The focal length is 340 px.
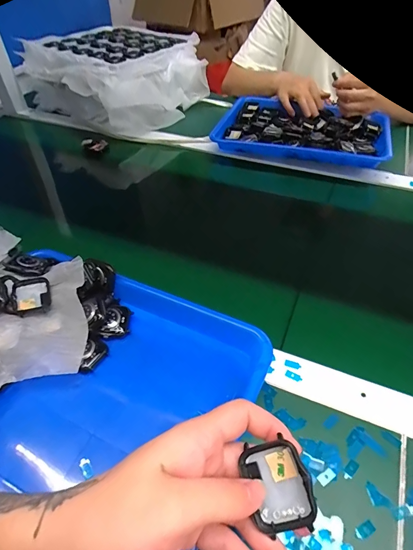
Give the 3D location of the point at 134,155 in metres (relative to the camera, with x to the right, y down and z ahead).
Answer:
(-0.159, -0.264, 0.750)

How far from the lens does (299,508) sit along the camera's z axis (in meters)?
0.191

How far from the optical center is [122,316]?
1.241 feet

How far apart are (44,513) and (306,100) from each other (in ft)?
2.477

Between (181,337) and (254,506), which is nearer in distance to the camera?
(254,506)

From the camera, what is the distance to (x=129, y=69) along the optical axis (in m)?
0.671

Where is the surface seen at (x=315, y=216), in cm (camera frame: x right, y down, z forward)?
(29.3, -15.8, 90.6)

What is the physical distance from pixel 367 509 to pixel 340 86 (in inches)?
27.00

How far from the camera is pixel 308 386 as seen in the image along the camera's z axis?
336mm

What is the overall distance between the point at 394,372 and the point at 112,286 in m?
0.345

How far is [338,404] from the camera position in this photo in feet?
1.063

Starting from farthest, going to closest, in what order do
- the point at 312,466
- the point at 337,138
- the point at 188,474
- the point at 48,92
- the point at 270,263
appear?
the point at 270,263
the point at 48,92
the point at 337,138
the point at 312,466
the point at 188,474

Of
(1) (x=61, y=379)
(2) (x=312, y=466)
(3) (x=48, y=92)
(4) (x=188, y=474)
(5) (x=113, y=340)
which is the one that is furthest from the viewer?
(3) (x=48, y=92)

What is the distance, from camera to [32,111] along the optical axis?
0.829m

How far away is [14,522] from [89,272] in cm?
25.6

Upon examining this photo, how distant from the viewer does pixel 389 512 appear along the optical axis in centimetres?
26.6

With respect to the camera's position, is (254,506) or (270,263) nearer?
(254,506)

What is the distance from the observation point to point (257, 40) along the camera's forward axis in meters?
0.837

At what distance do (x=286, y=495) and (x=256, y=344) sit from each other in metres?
0.151

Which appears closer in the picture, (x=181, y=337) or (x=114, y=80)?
(x=181, y=337)

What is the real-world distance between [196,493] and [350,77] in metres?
0.728

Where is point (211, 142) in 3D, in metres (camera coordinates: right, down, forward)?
(0.011, -0.263, 0.670)

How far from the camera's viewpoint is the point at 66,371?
1.037 feet
